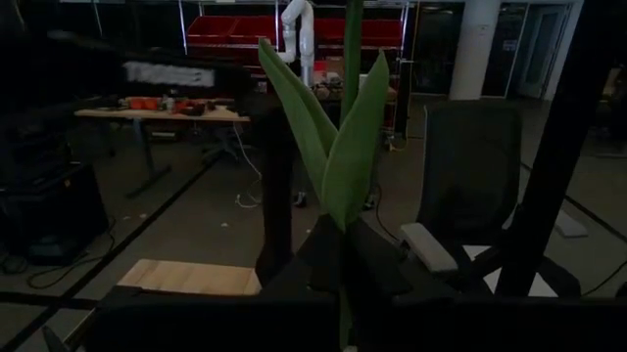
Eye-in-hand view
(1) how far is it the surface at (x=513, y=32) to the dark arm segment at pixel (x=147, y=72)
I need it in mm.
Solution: 5455mm
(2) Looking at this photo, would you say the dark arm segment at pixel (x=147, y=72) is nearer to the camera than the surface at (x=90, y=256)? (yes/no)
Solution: yes
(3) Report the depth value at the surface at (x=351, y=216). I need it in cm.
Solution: 10.3cm
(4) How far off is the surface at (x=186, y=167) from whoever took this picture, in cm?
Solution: 341.6cm
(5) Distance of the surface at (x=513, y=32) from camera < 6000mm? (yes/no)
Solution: yes
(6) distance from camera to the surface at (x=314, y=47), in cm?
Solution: 225.6cm
